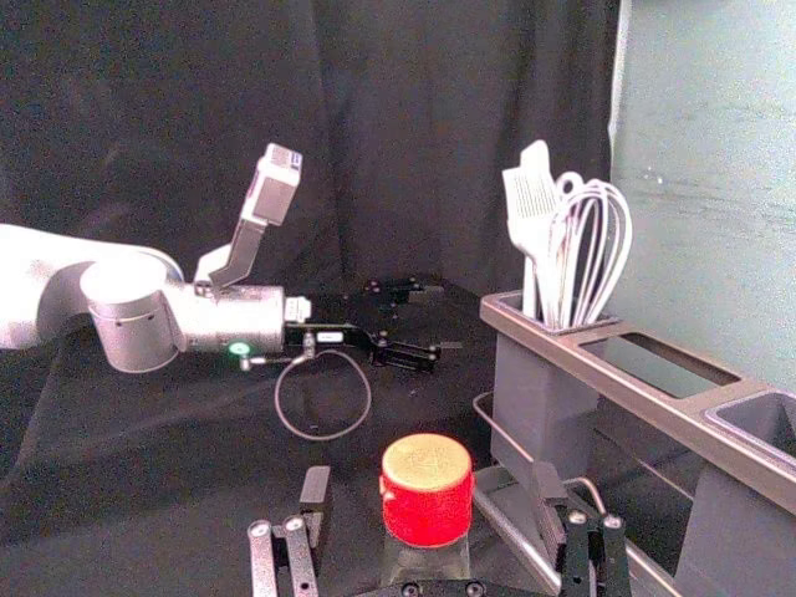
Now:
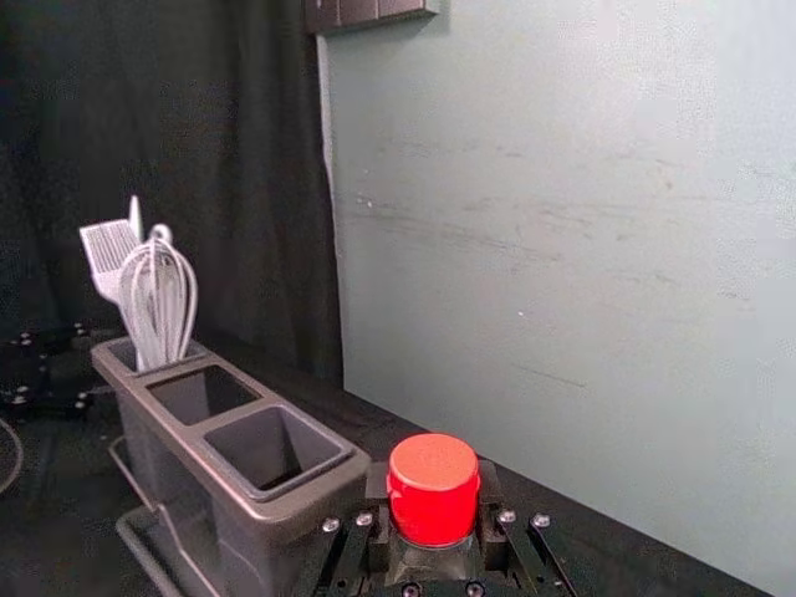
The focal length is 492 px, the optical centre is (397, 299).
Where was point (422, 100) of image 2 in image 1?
[767, 51]
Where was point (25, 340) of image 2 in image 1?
[375, 287]
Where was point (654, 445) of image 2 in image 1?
out of view
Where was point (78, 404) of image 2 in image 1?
[431, 356]
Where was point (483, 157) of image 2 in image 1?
out of view
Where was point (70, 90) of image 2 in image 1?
[380, 60]
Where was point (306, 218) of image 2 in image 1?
hidden
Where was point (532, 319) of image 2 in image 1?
out of view
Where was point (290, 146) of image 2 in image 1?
[574, 114]
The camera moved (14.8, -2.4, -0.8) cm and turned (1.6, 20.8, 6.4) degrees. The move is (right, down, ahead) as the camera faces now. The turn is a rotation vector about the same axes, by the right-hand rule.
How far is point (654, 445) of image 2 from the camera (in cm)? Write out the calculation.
In image 1: out of view, so can't triangulate
Depth ≈ 66.9 cm
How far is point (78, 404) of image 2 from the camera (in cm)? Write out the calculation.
In image 1: (431, 356)
Lens distortion: small
Corrected for the turn = (431, 356) rotated by (-1.6, -20.8, -6.4) degrees = (256, 379)
Disparity in x = 256 - 78 = 178 px
Pixels from centre = 256 - 397 = -141 px
Depth = (focal length × move right - pixels from centre × move ahead) / disparity = (492 × 14.8 - (-141) × (-0.8)) / 178 = (7281.6 - 112.8) / 178 = 7168.8 / 178 = 40.3 cm
